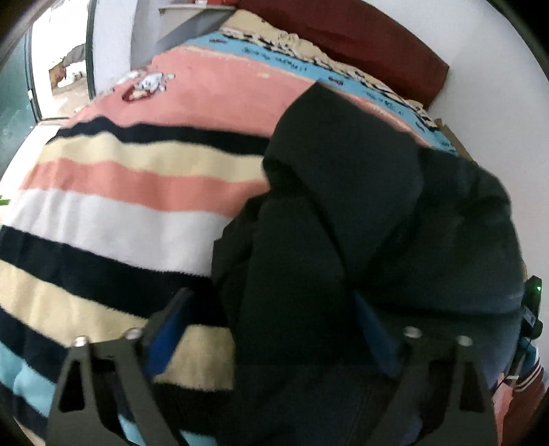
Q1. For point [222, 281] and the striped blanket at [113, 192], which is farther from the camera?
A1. That's the striped blanket at [113, 192].

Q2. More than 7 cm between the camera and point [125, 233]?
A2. Yes.

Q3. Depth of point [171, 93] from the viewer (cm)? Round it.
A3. Estimated at 25 cm.

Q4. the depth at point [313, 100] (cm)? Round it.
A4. 12 cm.

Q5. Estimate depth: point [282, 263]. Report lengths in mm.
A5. 100 mm.

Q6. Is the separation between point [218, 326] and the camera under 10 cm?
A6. No.

